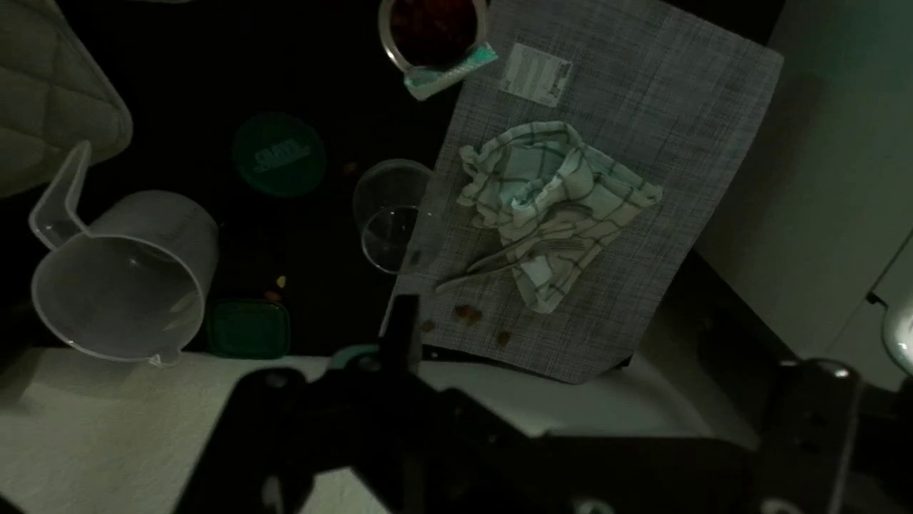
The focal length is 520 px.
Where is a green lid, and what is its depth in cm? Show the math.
Location: (277, 148)
Opposite edges: (232, 154), (324, 154)
Apparent size = 324 - 232 = 92 px
Actual size: about 8.7 cm
Depth = focal length * actual size / apparent size = 520 * 8.7 / 92 = 49.2 cm
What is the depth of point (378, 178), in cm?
50.6
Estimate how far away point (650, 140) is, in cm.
55.3
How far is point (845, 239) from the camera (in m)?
0.549
